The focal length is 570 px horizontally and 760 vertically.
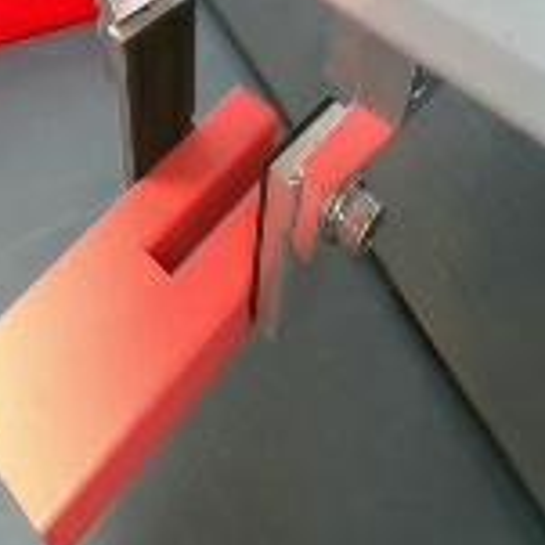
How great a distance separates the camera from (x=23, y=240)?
263mm

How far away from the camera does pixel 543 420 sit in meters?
0.233

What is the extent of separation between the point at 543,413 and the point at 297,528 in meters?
0.102

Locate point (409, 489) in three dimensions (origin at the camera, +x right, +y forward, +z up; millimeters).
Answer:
(55, 233, -66)

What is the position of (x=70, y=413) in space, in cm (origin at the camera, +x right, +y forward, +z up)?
(-4.4, 11.6, -2.3)

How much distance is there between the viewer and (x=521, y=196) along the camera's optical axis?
0.250 metres

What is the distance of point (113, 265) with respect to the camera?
13.6cm

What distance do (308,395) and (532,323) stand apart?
91 millimetres

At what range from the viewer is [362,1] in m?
0.080

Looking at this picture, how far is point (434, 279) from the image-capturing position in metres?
0.265

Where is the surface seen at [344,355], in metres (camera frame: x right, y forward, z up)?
(0.032, 0.260, -0.028)

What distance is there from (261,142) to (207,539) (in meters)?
0.115

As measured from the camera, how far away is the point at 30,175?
284 mm

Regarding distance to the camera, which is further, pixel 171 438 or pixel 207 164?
pixel 171 438

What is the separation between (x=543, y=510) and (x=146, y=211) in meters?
0.180

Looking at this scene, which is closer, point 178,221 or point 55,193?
point 178,221

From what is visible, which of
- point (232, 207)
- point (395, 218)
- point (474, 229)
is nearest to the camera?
point (232, 207)

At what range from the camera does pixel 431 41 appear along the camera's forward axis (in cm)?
7.5

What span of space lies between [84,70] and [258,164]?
20.8 centimetres

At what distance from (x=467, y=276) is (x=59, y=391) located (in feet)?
0.627

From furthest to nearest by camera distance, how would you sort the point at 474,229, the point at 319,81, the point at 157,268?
the point at 319,81, the point at 474,229, the point at 157,268

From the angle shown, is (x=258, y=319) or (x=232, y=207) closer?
(x=258, y=319)

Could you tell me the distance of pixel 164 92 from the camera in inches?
5.82
